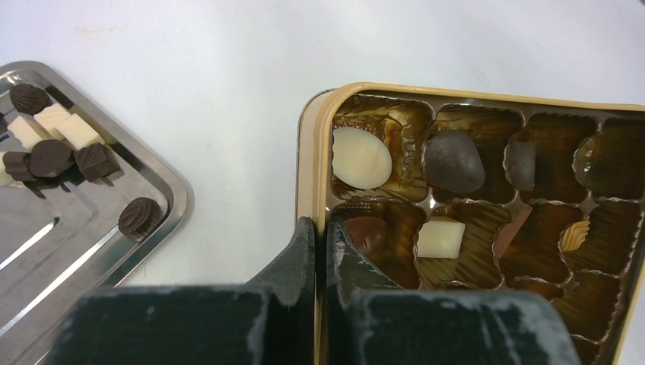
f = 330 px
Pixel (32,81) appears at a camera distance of 324mm.
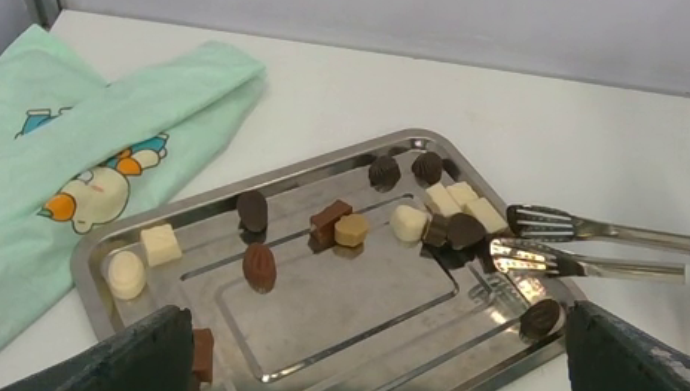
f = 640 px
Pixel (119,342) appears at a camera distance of 115mm.
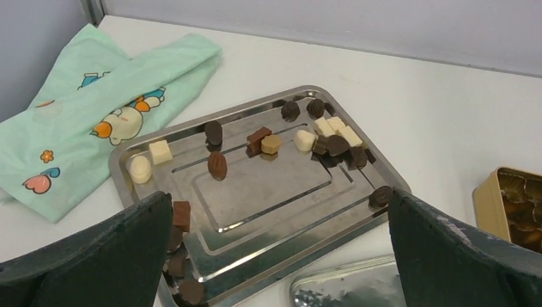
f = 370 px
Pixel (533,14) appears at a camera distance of 648mm.
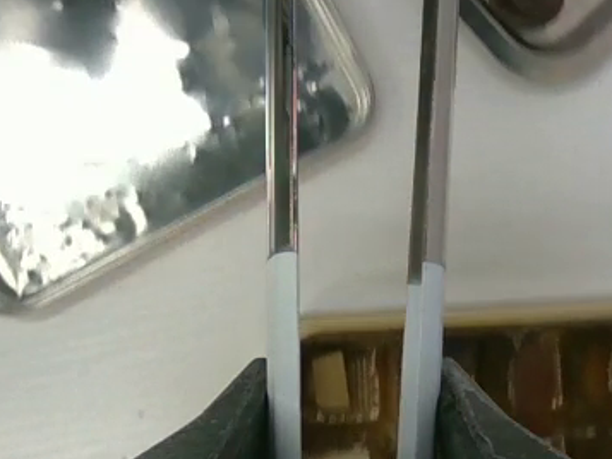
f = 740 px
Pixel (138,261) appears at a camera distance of 318mm.
